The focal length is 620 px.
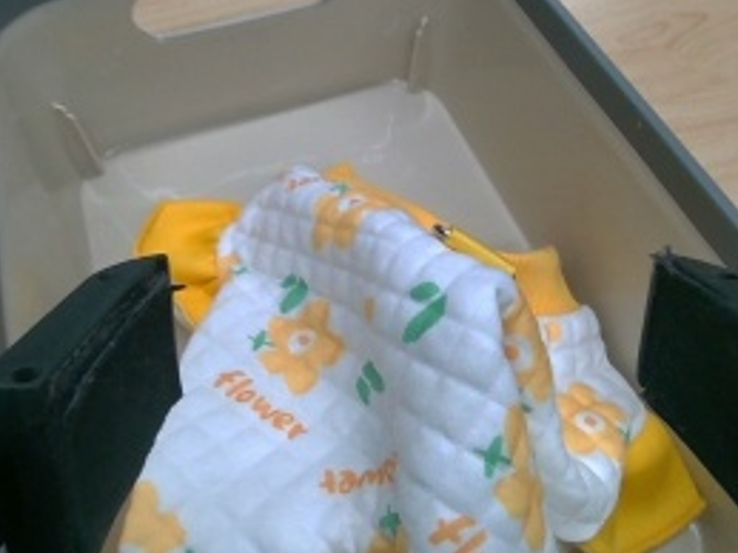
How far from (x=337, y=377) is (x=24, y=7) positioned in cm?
16.8

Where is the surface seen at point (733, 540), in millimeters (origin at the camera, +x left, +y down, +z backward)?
(-112, 81, -197)

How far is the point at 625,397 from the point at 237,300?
13.1 cm

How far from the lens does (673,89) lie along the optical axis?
12.56 inches

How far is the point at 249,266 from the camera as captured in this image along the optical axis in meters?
0.22

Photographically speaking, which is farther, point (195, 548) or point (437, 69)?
point (437, 69)

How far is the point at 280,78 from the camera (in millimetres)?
278

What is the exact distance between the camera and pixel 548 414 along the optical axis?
0.493 feet

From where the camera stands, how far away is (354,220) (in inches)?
7.04

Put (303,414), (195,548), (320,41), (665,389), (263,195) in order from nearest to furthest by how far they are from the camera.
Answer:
(665,389)
(195,548)
(303,414)
(263,195)
(320,41)

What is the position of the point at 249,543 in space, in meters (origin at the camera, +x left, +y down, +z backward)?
(0.028, 0.062, -0.144)

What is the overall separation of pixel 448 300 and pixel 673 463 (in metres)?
0.12

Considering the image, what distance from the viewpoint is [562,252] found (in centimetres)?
24.1

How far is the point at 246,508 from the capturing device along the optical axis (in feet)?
0.49

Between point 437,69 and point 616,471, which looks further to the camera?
point 437,69

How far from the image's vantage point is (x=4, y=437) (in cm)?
6.3

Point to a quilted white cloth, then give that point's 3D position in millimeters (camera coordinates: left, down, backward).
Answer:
(369,411), at (0, 36, -165)

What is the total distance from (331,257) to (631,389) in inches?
4.45
